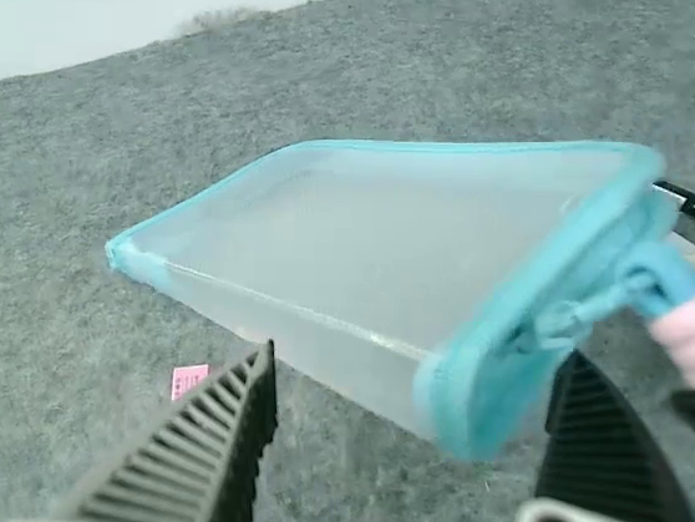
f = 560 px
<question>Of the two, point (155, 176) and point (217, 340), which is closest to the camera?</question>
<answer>Point (217, 340).</answer>
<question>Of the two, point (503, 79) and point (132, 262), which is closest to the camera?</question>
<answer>Point (132, 262).</answer>
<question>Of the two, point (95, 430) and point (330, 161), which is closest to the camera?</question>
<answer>Point (95, 430).</answer>
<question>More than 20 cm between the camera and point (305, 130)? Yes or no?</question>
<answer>Yes.</answer>
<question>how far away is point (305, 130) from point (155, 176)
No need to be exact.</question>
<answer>Roughly 9 cm.</answer>
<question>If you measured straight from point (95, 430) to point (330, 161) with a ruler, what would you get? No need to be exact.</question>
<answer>Roughly 17 cm.</answer>
